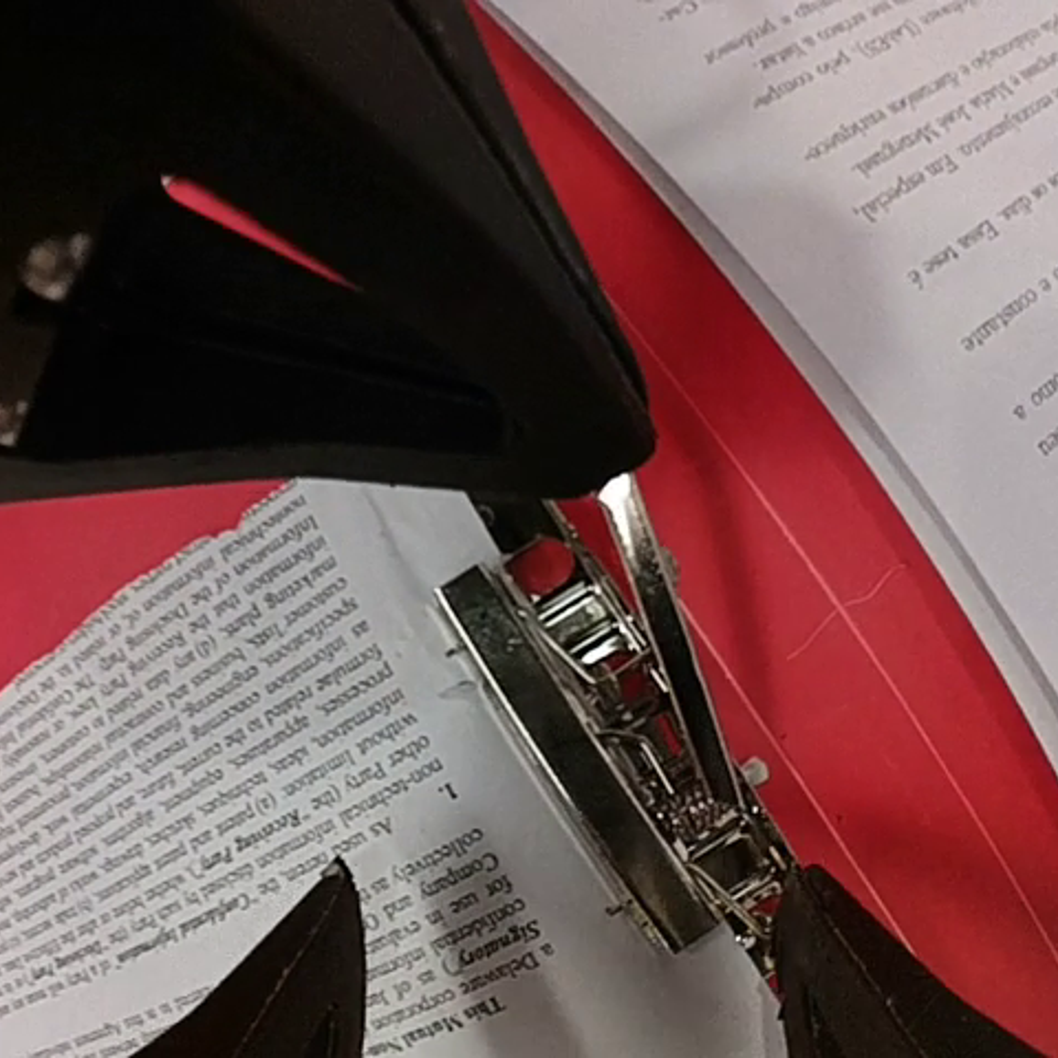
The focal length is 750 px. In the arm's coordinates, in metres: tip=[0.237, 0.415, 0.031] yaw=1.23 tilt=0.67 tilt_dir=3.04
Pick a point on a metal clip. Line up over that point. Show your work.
Metal clip: pixel (594, 682)
Where the gripper would land: (588, 885)
Error right in the picture ≈ 0.002 m
Error up in the picture ≈ 0.031 m
Picture right, in the arm's axes = (cos(yaw), sin(yaw)) = (cos(1.23), sin(1.23)) = (0.334, 0.942)
Picture up, in the arm's axes = (-sin(yaw), cos(yaw)) = (-0.942, 0.334)
Move = error right × picture right + error up × picture up = 0.002 × (0.334, 0.942) + 0.031 × (-0.942, 0.334) = (-0.029, 0.012) m
Target = tip + move = (0.237, 0.415) + (-0.029, 0.012) = (0.208, 0.427) m
Distance to move = √((-0.029)² + 0.012²) = 0.031 m
Lined up before moving (within 0.02 m)? 0.031 ≥ 0.02, so no
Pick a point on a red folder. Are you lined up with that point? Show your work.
Red folder: pixel (913, 783)
Where the gripper would land: (588, 885)
Error right in the picture ≈ 0.051 m
Error up in the picture ≈ 0.013 m
Picture right, in the arm's axes = (cos(yaw), sin(yaw)) = (cos(1.23), sin(1.23)) = (0.334, 0.942)
Picture up, in the arm's axes = (-sin(yaw), cos(yaw)) = (-0.942, 0.334)
Move = error right × picture right + error up × picture up = 0.051 × (0.334, 0.942) + 0.013 × (-0.942, 0.334) = (0.005, 0.052) m
Target = tip + move = (0.237, 0.415) + (0.005, 0.052) = (0.242, 0.467) m
Distance to move = √(0.005² + 0.052²) = 0.052 m
Lined up (within 0.02 m)? 0.052 ≥ 0.02, so no
